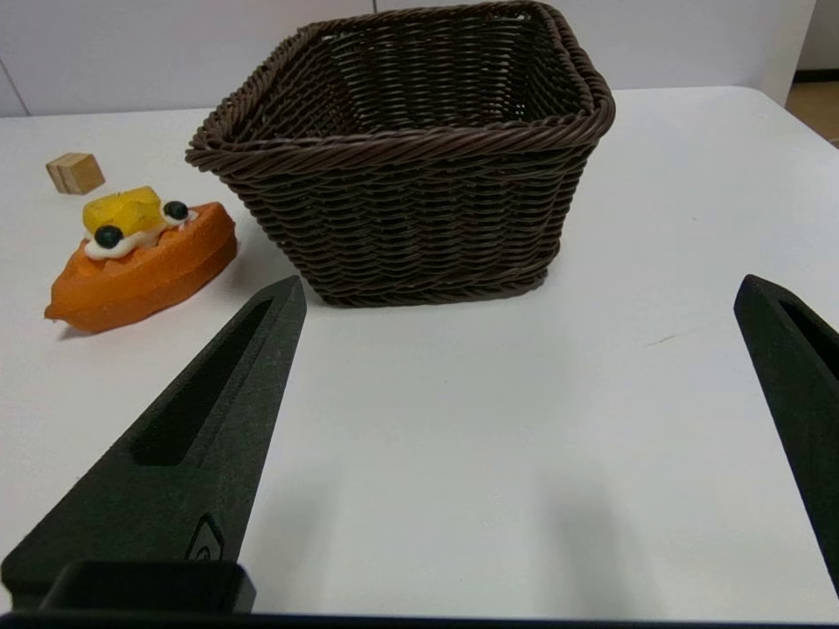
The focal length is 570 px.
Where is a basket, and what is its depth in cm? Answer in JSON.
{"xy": [400, 141], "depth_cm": 23.9}
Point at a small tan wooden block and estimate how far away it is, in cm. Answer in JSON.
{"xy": [74, 169], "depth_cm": 45.3}
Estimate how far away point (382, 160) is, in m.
0.242
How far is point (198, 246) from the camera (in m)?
0.325
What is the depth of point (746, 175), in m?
0.438
